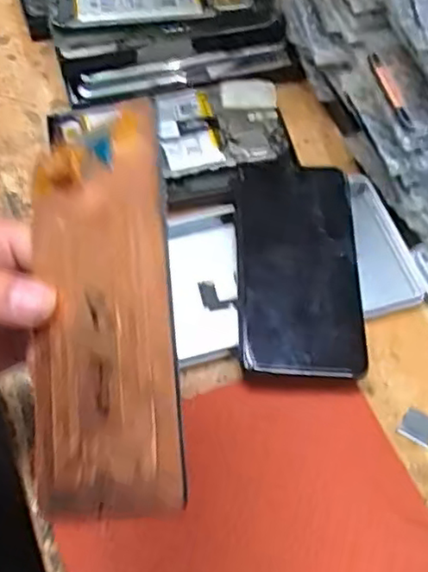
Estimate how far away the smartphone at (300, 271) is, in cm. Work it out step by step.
Opposite edges: (293, 164), (304, 377)
Real size across the line of sight ≈ 13.9 cm
Apparent size = √((304 − 293)² + (377 − 164)²) = 213 px
Focal length ≈ 630 px
Depth = focal length × real size ÷ apparent size = 630 × 13.9 ÷ 213 = 41.1 cm
